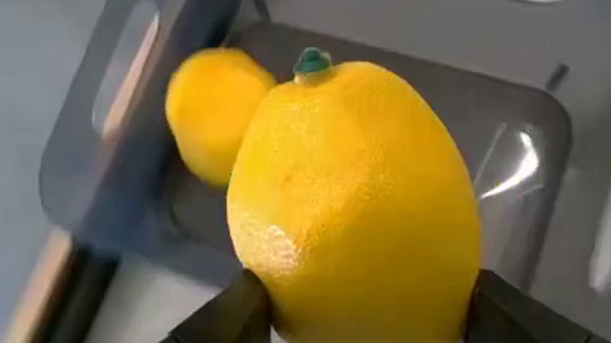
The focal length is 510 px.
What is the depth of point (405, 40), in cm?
25.1
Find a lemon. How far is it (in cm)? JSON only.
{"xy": [355, 214], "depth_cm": 8.4}
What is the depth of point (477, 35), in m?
0.245
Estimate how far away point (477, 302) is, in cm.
9.1
